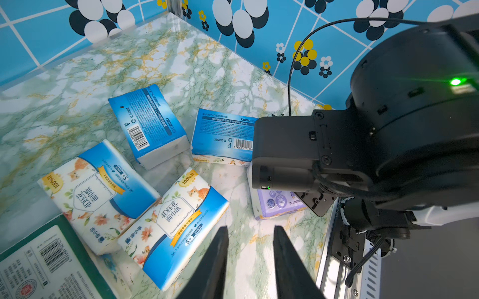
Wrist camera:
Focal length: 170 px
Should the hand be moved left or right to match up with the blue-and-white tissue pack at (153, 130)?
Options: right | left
left
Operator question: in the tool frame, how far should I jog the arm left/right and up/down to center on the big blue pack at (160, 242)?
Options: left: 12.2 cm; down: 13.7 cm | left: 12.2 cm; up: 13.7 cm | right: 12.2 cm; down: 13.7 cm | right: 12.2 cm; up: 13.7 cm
left: 12.2 cm; down: 13.7 cm
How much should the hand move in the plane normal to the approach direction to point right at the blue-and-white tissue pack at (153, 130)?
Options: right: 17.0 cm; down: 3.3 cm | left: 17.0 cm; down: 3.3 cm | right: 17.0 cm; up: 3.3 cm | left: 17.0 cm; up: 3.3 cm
left: 17.0 cm; down: 3.3 cm
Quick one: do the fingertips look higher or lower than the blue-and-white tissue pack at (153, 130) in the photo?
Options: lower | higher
lower
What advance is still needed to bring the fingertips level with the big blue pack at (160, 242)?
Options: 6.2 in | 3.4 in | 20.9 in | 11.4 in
3.4 in
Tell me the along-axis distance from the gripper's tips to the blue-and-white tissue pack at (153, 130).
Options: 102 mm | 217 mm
217 mm
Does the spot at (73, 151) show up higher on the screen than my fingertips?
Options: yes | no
yes
